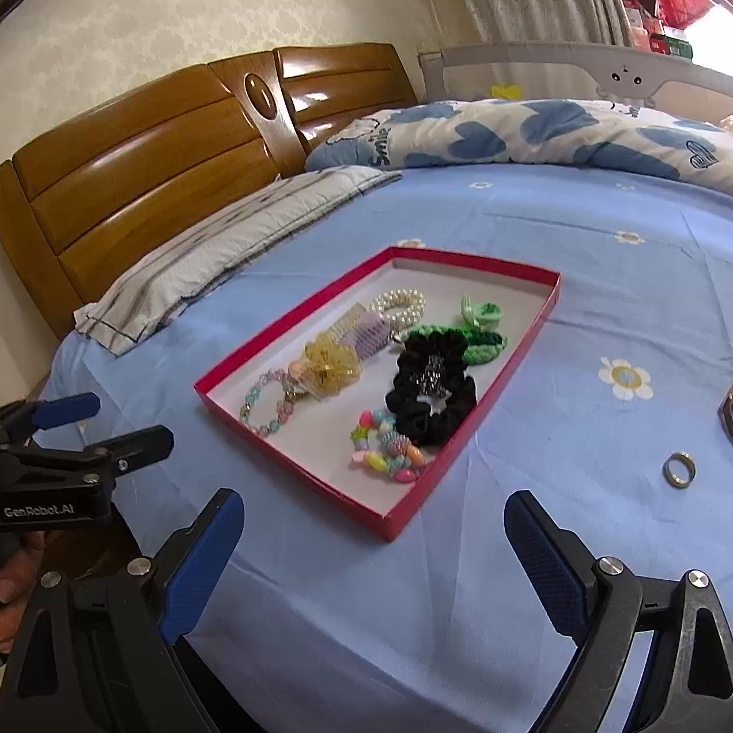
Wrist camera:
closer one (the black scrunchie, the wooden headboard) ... The black scrunchie
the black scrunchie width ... 0.057 metres
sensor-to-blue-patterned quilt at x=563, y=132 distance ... 0.590 metres
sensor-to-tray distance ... 0.241 metres
